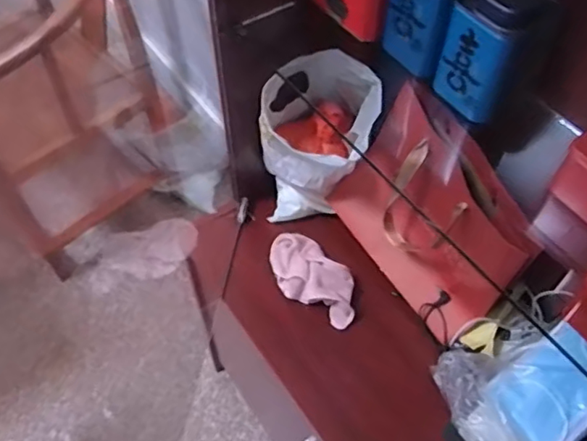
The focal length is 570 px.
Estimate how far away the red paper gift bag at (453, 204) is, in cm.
76.4
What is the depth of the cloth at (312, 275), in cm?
85.4
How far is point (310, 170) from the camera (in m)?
0.767
